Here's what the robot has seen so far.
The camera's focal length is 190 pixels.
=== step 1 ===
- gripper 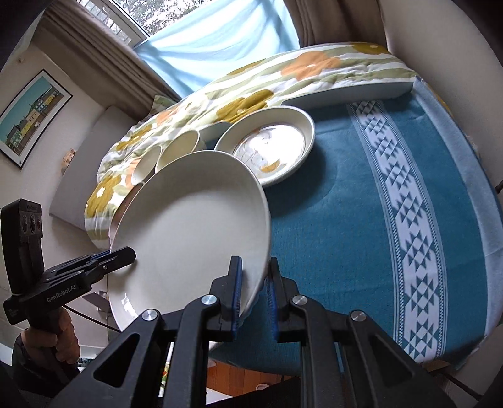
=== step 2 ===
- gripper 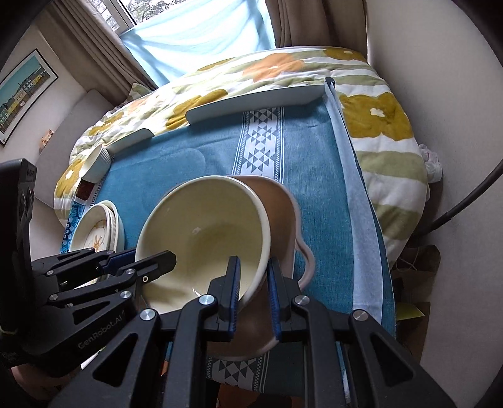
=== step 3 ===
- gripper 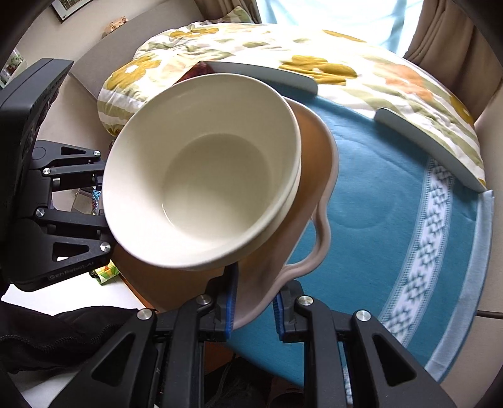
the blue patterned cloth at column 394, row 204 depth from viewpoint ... 0.188 meters
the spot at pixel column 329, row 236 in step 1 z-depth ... 0.194 meters
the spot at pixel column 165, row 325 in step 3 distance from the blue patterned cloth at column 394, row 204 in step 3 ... 0.249 meters
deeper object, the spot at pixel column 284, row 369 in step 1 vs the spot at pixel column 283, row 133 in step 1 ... The spot at pixel column 283, row 133 in step 1
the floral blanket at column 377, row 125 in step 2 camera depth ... 0.381 meters
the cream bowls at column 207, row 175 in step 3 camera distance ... 0.146 meters
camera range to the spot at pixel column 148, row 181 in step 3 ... 0.135 meters
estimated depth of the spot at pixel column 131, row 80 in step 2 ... 1.042 meters
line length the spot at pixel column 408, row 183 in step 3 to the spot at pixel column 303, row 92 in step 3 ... 0.212 meters
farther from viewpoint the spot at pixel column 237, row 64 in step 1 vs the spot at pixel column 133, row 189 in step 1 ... The spot at pixel column 237, row 64 in step 1
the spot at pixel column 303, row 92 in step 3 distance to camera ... 0.261 meters
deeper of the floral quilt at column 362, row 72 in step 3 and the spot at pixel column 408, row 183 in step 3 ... The floral quilt at column 362, row 72 in step 3
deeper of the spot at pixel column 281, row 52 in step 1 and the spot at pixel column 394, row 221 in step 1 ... The spot at pixel column 281, row 52 in step 1
